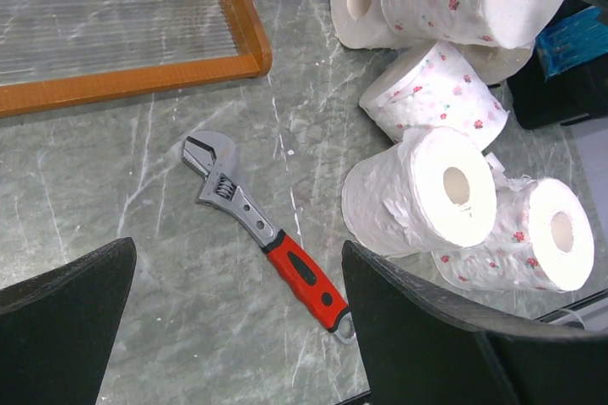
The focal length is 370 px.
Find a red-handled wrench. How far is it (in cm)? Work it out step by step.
Position in the image: (211, 156)
Endpoints: (189, 136), (325, 328)
Size in the image = √((325 − 189)² + (328 − 136)²) = 235 px
True size ≈ 22.3 cm
Depth = focal length × true size / size in the image = 370 × 22.3 / 235 = 35.1 cm
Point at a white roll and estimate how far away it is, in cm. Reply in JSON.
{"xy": [417, 190], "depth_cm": 30.9}
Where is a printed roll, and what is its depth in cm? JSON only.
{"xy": [490, 23], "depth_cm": 28.5}
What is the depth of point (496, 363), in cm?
5.6
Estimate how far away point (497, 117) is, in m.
0.38
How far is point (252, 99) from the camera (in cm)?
38.1
